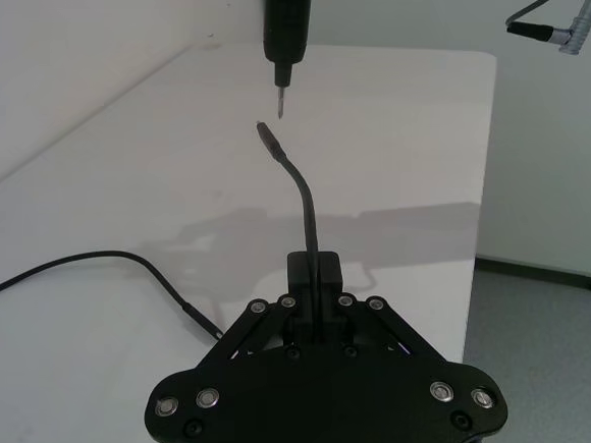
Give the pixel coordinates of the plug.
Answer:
(267,130)

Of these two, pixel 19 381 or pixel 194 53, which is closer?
pixel 19 381

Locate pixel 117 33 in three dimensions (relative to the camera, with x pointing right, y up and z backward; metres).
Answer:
(-0.270, 0.287, -0.607)

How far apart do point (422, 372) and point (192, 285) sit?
0.812 ft

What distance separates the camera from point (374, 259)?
328 millimetres

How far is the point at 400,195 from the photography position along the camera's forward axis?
1.264ft

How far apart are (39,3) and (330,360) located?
577mm

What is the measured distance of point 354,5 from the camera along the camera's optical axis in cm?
85.5

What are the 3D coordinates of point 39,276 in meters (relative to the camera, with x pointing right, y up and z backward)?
(-0.222, -0.048, -0.346)

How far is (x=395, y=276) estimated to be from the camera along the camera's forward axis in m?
0.312

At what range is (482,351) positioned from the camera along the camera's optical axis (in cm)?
105.4

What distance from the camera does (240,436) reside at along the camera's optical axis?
3.52 inches

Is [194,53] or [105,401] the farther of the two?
[194,53]

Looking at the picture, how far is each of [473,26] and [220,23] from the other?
1.716 ft

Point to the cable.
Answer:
(305, 205)

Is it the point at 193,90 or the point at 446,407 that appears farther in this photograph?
the point at 193,90

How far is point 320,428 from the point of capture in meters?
0.091

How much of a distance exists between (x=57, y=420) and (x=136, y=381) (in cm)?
4.9

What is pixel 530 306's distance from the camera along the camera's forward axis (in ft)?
3.752
